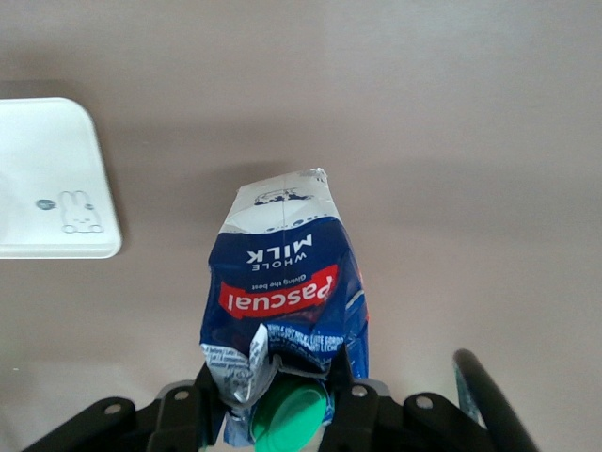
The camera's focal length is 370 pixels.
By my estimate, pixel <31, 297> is 581mm from the camera.
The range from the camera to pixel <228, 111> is 442mm.
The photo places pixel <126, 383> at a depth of 646mm.
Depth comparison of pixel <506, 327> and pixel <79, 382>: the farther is pixel <79, 382>.
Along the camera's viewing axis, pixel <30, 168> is 483mm out.
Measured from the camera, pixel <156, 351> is 609mm away.
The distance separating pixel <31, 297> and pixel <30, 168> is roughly 227mm.
